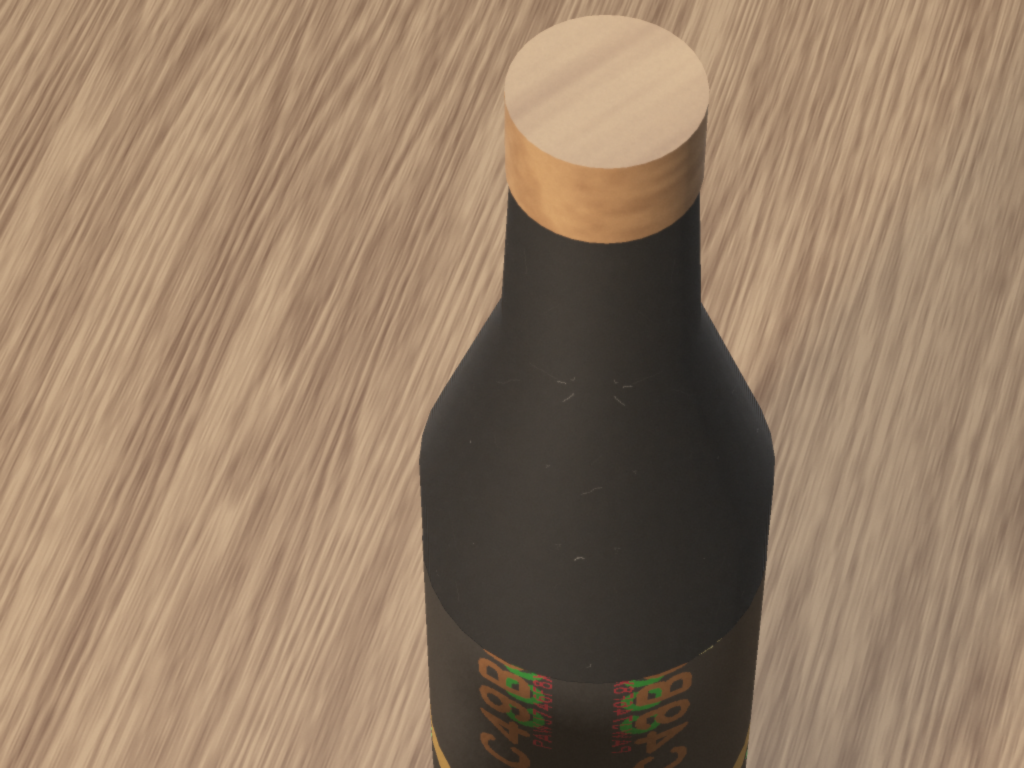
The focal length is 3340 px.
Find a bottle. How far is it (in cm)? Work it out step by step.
Pixel: (597, 441)
Opposite edges: (442, 391), (751, 391)
Apparent span = 751 - 442 = 309 px
Actual span: about 5.1 cm
Depth = focal length * actual span / apparent span = 3340 * 5.1 / 309 = 55.1 cm
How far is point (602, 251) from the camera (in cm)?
49.6
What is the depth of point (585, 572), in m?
0.542
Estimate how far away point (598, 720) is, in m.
0.573
